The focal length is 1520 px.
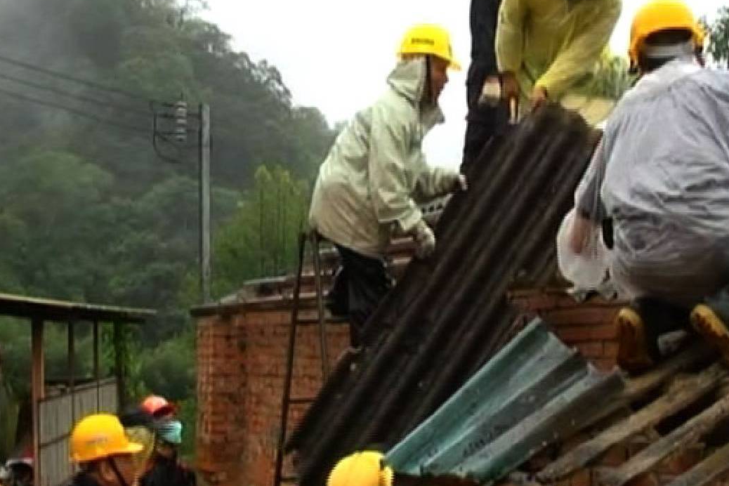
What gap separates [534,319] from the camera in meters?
5.21

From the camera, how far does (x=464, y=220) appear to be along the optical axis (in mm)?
6442

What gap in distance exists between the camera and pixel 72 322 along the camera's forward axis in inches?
504

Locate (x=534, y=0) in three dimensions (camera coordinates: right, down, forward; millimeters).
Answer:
(806, -1149, 7203)

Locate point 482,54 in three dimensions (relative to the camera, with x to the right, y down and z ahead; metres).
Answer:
(0.62, -0.98, 7.91)

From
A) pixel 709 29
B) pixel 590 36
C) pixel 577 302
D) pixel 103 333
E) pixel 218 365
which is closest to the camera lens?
pixel 577 302

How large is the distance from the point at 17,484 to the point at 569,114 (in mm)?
5799

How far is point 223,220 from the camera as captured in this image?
47.5 meters

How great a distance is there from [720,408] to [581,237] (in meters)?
1.29

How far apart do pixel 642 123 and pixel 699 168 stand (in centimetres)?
26

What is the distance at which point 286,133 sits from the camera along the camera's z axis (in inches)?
2078

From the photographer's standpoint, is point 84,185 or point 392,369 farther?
point 84,185

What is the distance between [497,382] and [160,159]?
45.2 meters

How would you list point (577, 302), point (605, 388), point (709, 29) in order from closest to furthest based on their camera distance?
point (605, 388) → point (577, 302) → point (709, 29)

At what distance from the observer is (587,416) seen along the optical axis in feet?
13.0

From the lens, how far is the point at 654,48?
15.2 ft

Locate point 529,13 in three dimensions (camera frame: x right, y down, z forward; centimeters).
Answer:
(79, -109, 725)

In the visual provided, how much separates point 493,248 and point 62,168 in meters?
43.2

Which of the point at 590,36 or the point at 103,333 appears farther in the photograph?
the point at 103,333

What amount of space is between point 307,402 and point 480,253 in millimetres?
2091

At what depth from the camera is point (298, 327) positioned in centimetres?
864

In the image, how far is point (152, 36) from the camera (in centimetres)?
5733

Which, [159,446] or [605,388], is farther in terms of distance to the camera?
[159,446]
